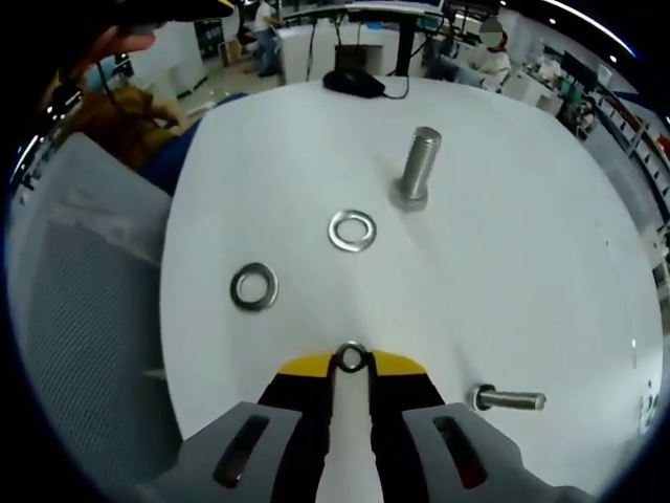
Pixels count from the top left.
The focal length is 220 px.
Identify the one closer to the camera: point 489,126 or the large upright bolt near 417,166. the large upright bolt near 417,166
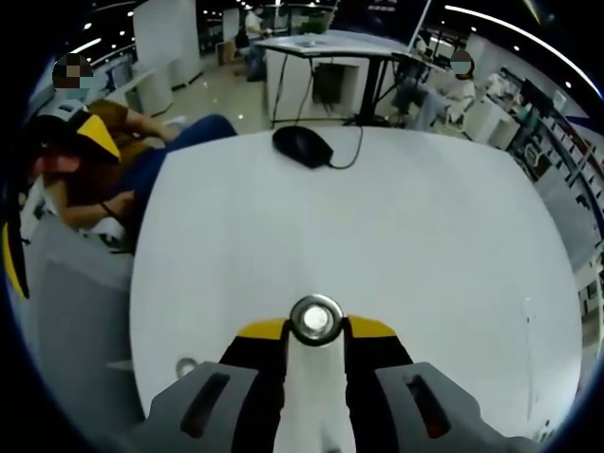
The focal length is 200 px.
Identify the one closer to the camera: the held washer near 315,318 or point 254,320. the held washer near 315,318
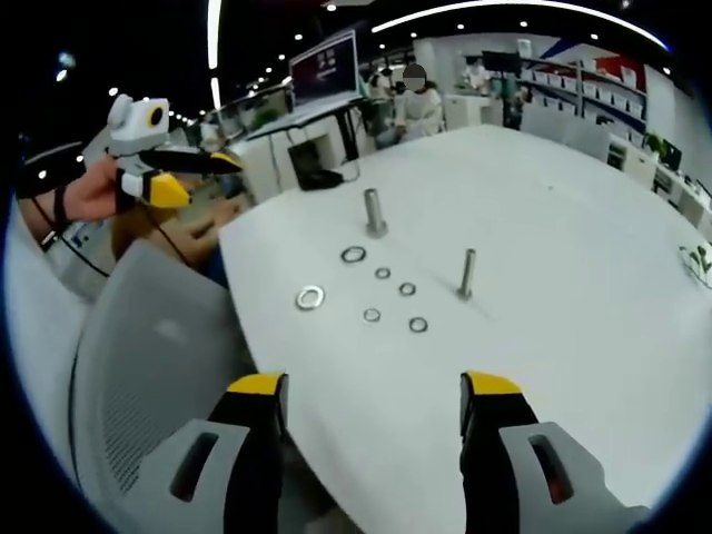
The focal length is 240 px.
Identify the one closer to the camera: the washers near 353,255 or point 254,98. the washers near 353,255
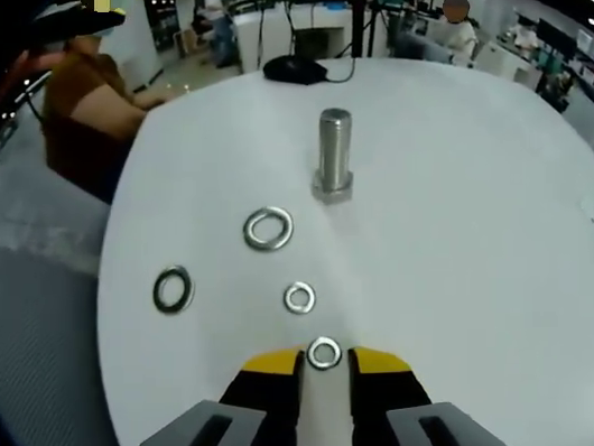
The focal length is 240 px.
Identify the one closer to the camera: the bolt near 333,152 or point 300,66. the bolt near 333,152
